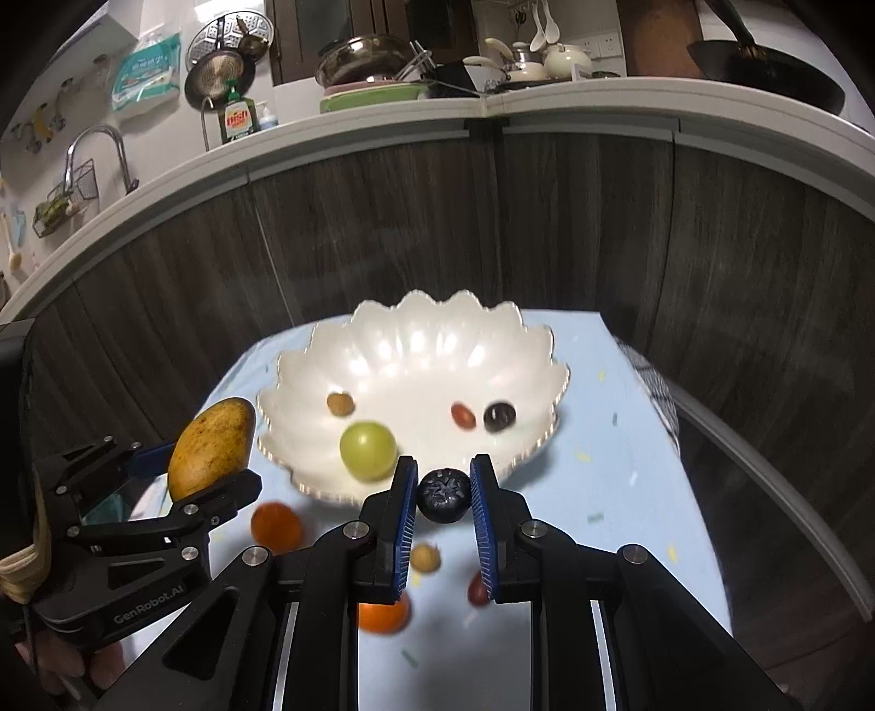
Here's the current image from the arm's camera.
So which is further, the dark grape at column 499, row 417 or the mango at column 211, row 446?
the dark grape

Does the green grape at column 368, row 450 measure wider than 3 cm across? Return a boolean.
true

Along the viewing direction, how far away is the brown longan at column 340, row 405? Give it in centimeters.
33.2 cm

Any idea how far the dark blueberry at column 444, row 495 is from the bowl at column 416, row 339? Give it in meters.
0.308 m

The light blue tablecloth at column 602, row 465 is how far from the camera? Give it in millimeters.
260 mm

